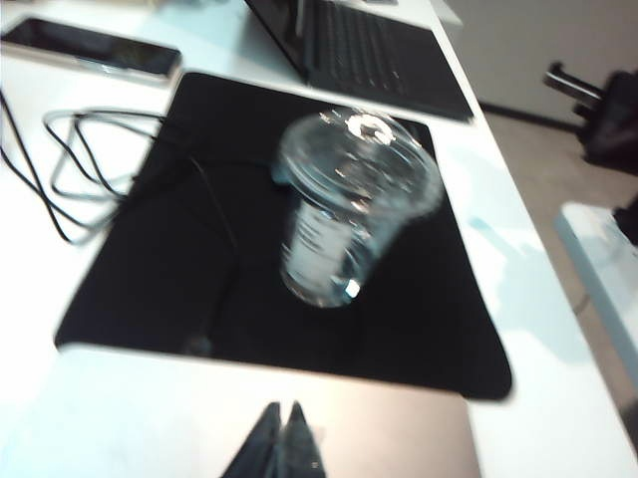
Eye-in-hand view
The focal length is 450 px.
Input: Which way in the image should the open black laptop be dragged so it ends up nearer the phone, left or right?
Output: left
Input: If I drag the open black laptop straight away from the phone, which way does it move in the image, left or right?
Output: right
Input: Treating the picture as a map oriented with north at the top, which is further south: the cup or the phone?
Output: the cup
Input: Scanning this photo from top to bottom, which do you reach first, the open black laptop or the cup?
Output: the open black laptop
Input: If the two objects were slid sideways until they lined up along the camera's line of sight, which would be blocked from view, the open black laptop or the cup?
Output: the open black laptop
